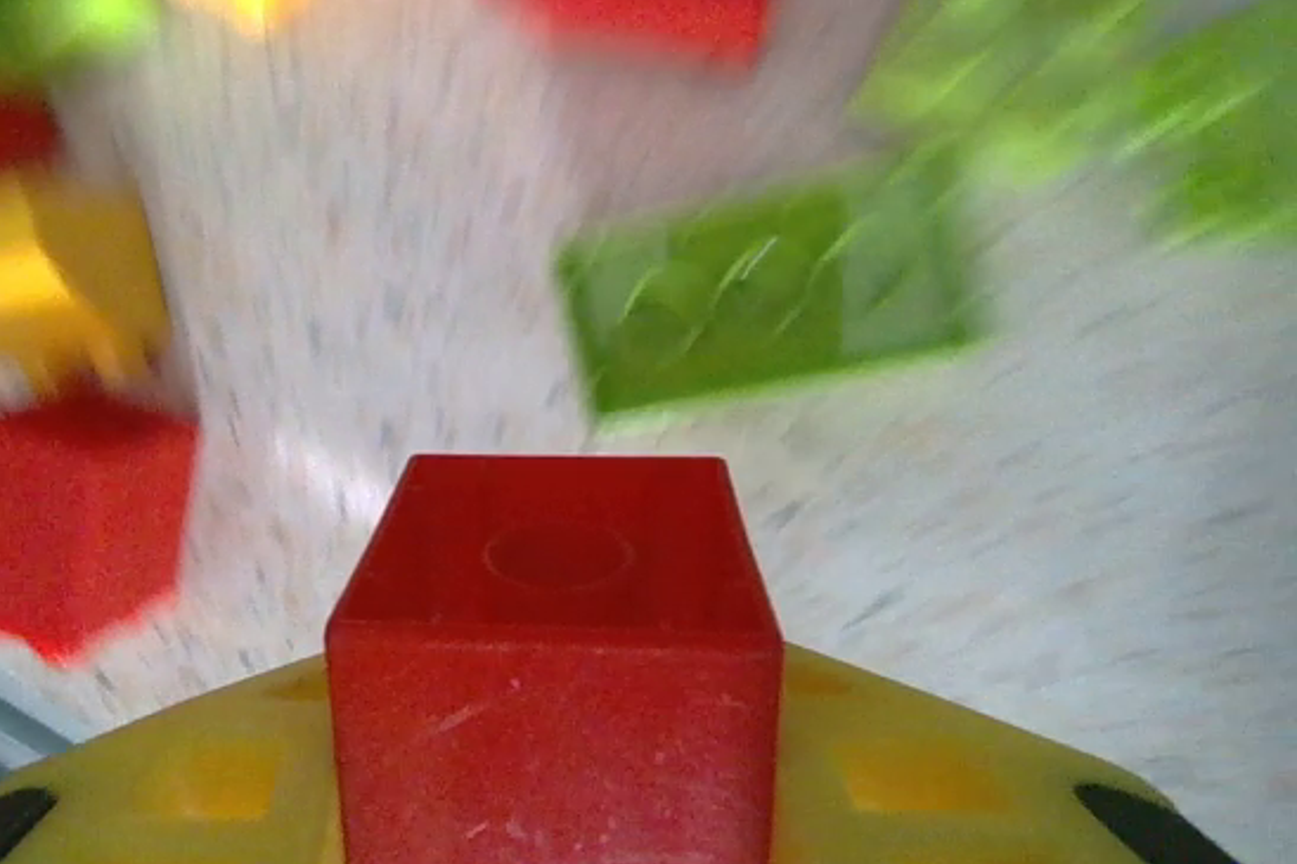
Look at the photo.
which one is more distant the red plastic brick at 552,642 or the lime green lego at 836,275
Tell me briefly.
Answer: The lime green lego.
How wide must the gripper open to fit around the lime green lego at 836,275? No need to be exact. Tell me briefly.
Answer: 29 millimetres wide.
